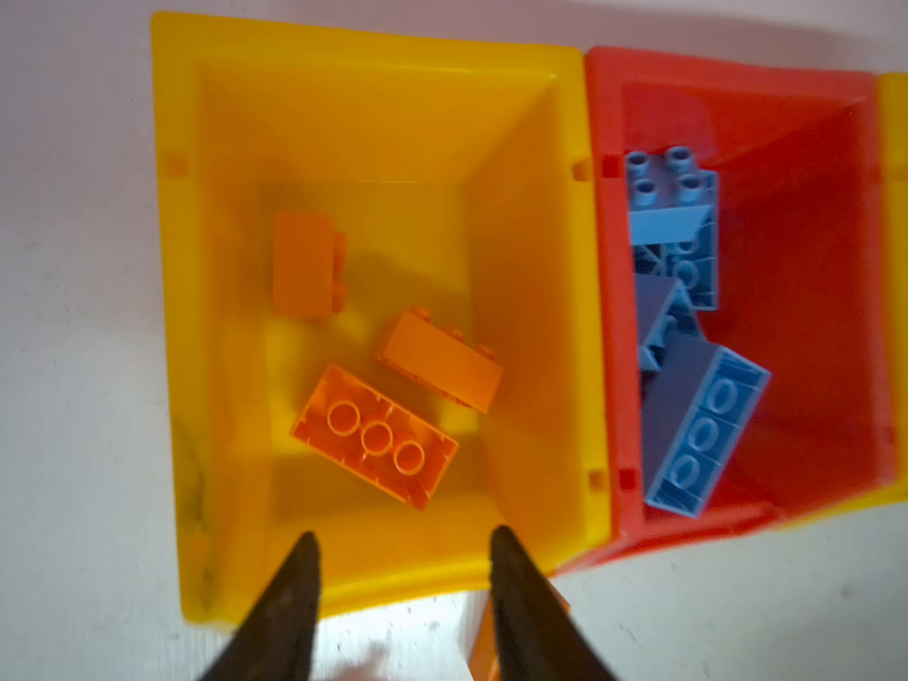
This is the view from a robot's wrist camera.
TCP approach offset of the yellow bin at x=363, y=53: 6.4 cm.
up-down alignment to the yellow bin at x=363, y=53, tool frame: 10.5 cm up.
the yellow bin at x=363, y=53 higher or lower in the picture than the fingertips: Higher.
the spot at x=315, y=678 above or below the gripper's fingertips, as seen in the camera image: Below.
